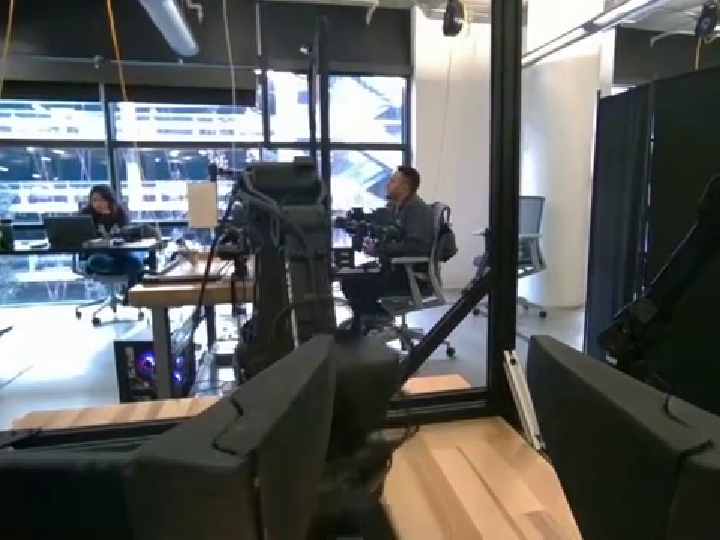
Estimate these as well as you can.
### How far is pixel (x=671, y=210) away from pixel (x=626, y=113), in meters? Just the number.
0.65

### what depth is pixel (x=476, y=359) at
Use meters. Just the number.
3.05

### Could you check which is nearer to the camera, pixel (x=579, y=239) or pixel (x=678, y=365)?
pixel (x=678, y=365)

### For the log: distance between pixel (x=45, y=92) and pixel (x=476, y=359), in meters? Just the number.
4.01

